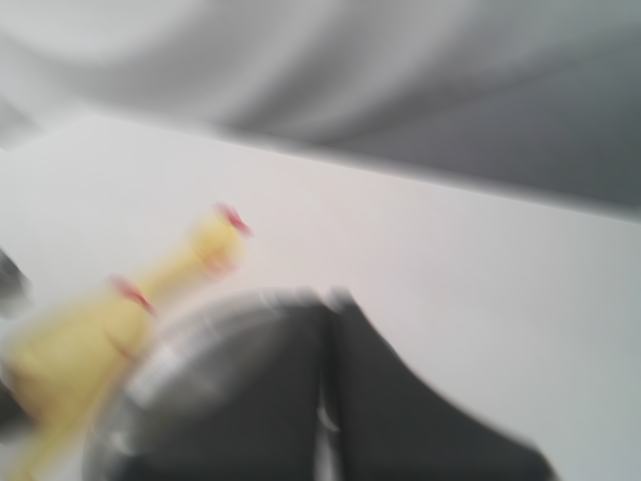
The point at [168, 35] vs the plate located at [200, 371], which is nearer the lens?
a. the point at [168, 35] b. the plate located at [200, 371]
b.
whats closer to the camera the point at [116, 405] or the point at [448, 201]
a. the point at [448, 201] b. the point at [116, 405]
b.
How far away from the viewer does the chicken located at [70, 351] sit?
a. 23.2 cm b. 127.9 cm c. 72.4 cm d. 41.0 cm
d.
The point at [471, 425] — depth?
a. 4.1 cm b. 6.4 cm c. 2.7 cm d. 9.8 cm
b.
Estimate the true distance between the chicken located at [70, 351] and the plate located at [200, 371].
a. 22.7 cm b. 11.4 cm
b.
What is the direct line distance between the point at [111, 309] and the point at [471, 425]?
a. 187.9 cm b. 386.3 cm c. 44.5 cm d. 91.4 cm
c.
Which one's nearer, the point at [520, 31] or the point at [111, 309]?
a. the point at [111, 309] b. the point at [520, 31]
a.
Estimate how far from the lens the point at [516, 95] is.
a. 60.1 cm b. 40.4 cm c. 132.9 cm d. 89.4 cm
d.
